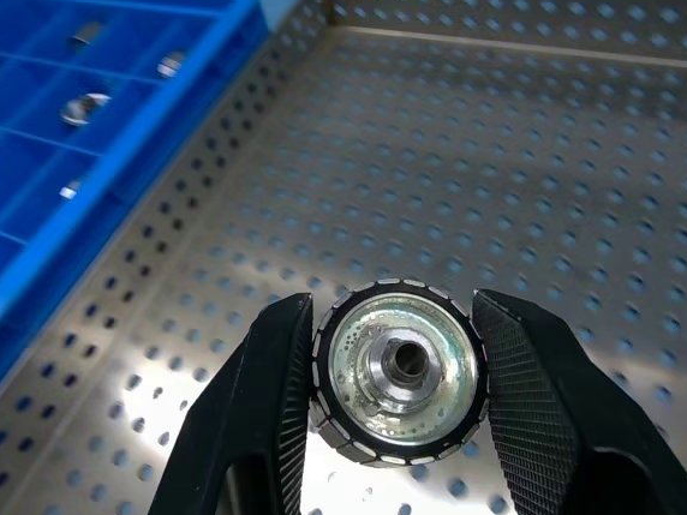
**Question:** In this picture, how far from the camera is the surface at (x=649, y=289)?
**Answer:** About 22.8 cm from the camera.

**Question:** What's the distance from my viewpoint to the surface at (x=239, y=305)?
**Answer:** About 25.4 cm from the camera.

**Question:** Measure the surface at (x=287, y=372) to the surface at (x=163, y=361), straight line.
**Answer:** approx 19.5 cm

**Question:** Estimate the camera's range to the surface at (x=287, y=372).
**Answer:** 7.0 cm from the camera.

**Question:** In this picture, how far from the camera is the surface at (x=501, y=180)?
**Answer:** That's 27.4 cm.

